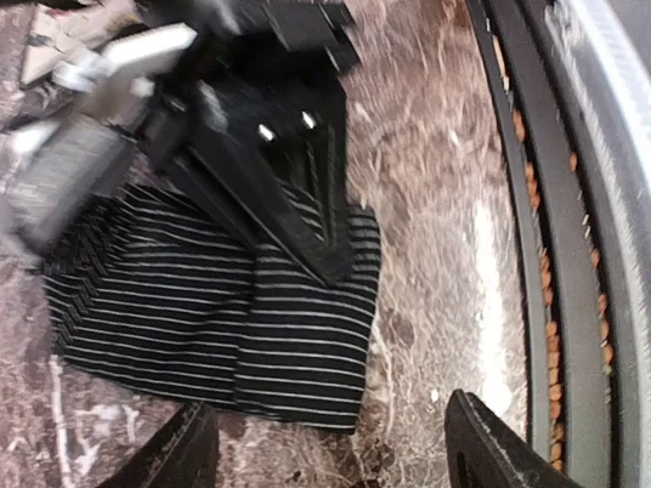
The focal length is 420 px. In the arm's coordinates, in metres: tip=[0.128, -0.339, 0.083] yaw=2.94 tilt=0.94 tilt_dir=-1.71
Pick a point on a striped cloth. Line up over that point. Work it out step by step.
Striped cloth: at (169, 311)
Spot straight below the gripper: (348, 417)
Gap right in the image: about -0.081 m
Gap up in the image: about 0.046 m
Image right, in the arm's axes = (cos(yaw), sin(yaw)) = (cos(2.94), sin(2.94)) = (-0.980, 0.200)
Image up, in the arm's axes = (-sin(yaw), cos(yaw)) = (-0.200, -0.980)
Move = gap right * image right + gap up * image up = -0.081 * (-0.980, 0.200) + 0.046 * (-0.200, -0.980) = (0.070, -0.061) m
Target = tip + move = (0.128, -0.339) + (0.070, -0.061) = (0.198, -0.400) m
Length of the move = sqrt(0.070^2 + (-0.061)^2) = 0.093 m
Already lined up (within 0.02 m)? 0.093 >= 0.02, so no
